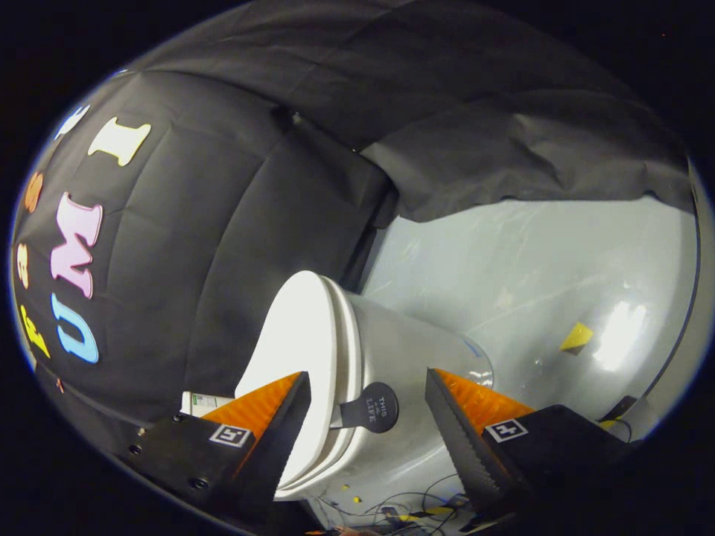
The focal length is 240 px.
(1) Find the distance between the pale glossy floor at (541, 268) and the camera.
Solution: roughly 46.3cm
